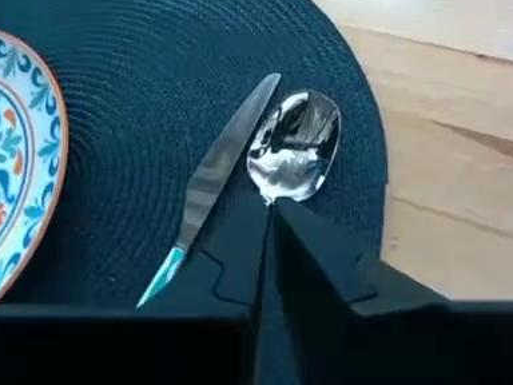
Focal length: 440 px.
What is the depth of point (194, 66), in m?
0.26
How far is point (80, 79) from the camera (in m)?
0.28
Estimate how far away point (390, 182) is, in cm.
22.0
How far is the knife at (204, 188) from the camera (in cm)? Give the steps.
Actual size ≈ 1.9 cm
Edges: (188, 180), (219, 196)
Size in the image = √((219 − 188)² + (196 − 180)²) = 35 px
Depth = focal length × actual size / size in the image = 440 × 1.9 / 35 = 23.9 cm
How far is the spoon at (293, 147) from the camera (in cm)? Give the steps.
Actual size ≈ 4.1 cm
Edges: (255, 132), (332, 163)
Size in the image = √((332 − 255)² + (163 − 132)²) = 83 px
Depth = focal length × actual size / size in the image = 440 × 4.1 / 83 = 21.7 cm
